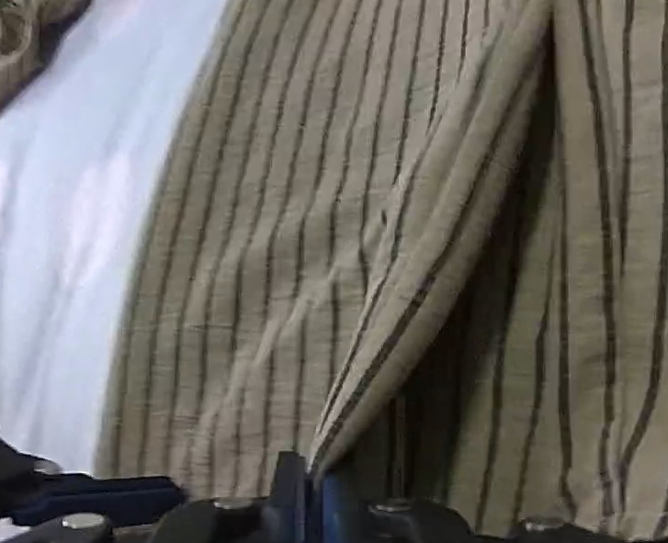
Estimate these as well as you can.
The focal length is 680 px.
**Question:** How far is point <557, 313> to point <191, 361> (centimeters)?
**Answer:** Roughly 13.3 cm.

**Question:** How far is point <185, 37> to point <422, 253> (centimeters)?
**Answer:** Roughly 25.1 cm.

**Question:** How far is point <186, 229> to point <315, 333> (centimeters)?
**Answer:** Roughly 9.2 cm.

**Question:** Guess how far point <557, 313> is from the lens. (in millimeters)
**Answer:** Its depth is about 167 mm.

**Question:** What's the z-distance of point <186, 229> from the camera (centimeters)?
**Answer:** About 27.7 cm from the camera.

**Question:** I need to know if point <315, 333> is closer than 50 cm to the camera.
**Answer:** yes

